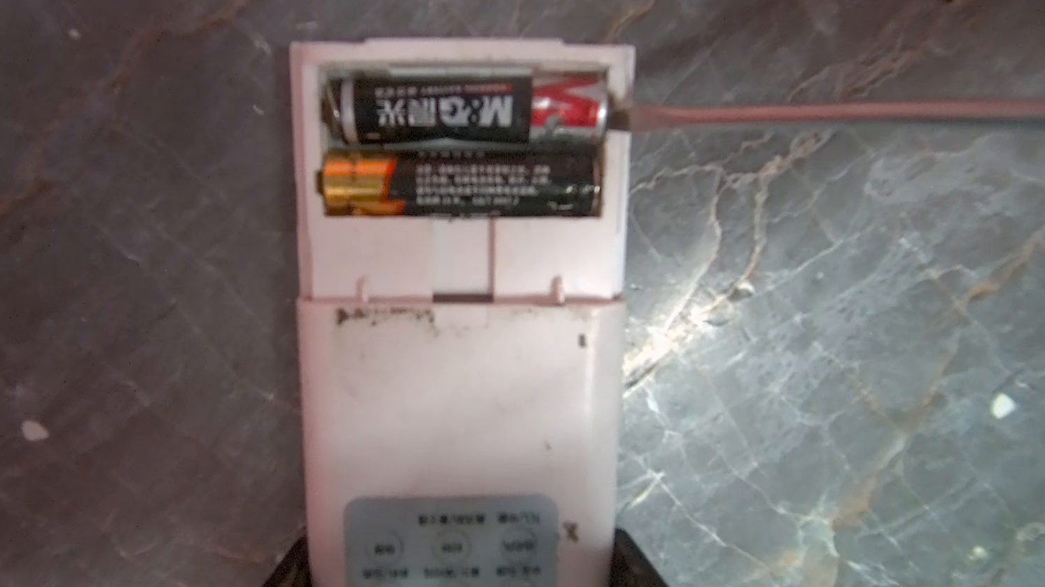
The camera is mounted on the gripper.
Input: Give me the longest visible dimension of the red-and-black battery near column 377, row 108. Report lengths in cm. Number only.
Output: 4.4
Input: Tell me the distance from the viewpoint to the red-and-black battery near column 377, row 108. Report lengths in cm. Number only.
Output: 7.2
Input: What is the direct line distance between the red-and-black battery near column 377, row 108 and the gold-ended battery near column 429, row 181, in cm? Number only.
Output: 1.3
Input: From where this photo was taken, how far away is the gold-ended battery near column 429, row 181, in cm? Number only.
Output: 7.4
